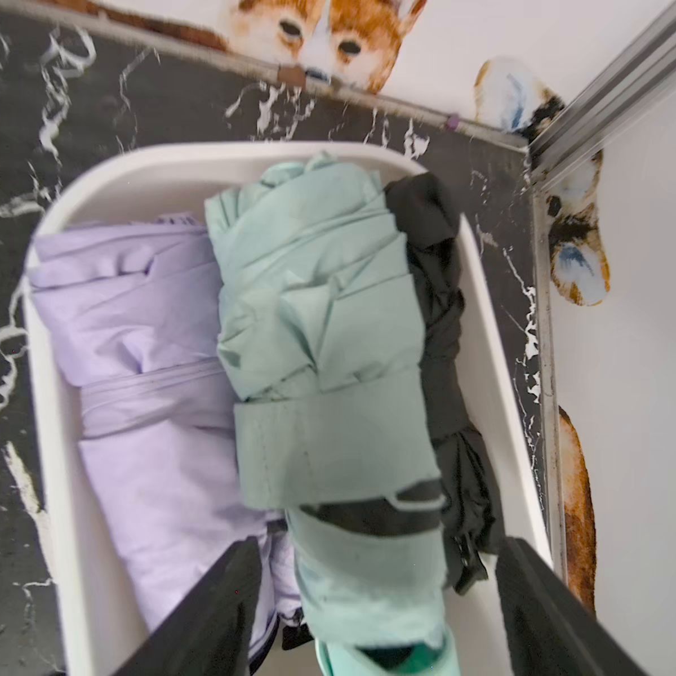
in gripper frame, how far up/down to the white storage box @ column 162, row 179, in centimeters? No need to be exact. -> Up by 8 cm.
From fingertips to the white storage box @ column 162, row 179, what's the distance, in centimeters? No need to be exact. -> 15 cm.
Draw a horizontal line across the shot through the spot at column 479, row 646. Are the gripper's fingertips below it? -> No.
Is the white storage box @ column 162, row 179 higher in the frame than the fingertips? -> Yes.
